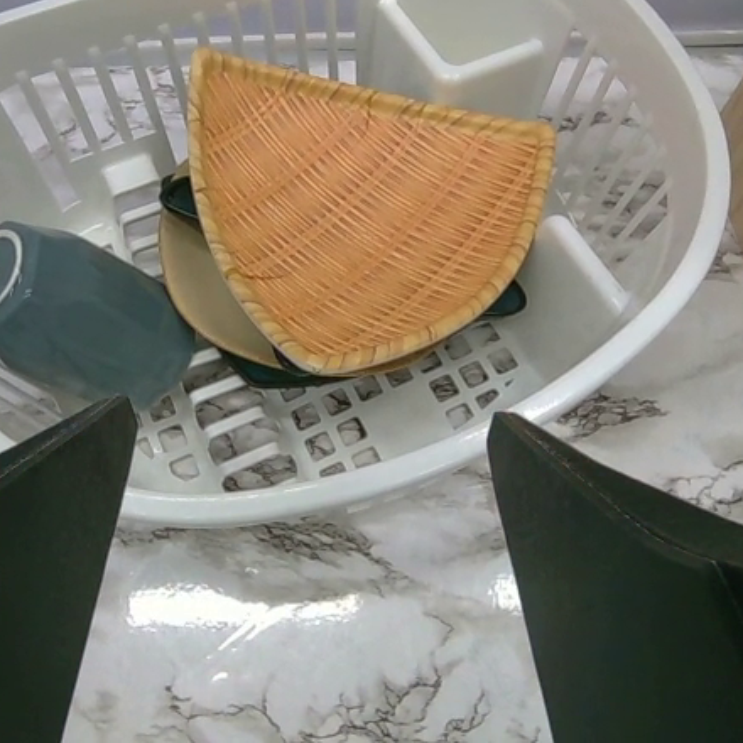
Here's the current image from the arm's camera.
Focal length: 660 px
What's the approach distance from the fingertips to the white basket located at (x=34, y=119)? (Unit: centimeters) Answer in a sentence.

The forward distance from the fingertips along the tool axis to the white basket located at (x=34, y=119) is 29.6 cm.

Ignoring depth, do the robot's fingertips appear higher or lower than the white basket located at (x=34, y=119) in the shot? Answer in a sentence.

In the shot, the robot's fingertips appear lower than the white basket located at (x=34, y=119).

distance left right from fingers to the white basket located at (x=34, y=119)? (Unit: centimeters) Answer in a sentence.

To line the gripper up with the white basket located at (x=34, y=119), it needs to move 18.1 cm to the left.

